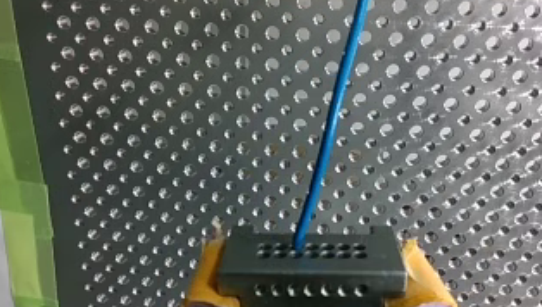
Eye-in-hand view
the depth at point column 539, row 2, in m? 0.313 meters
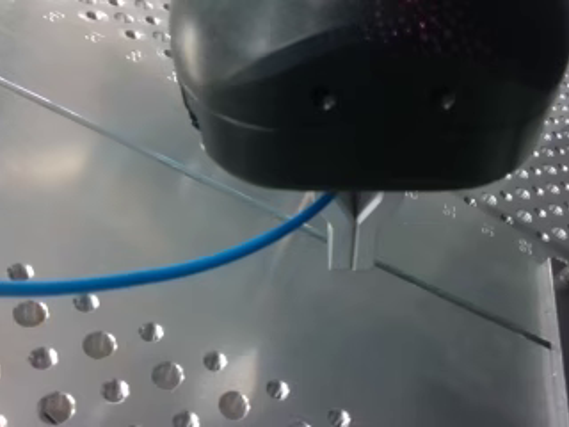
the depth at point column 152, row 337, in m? 0.155 meters
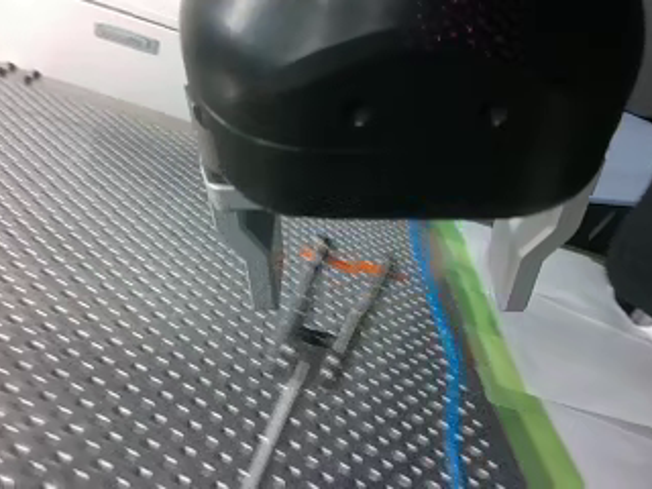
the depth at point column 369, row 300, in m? 0.557 meters
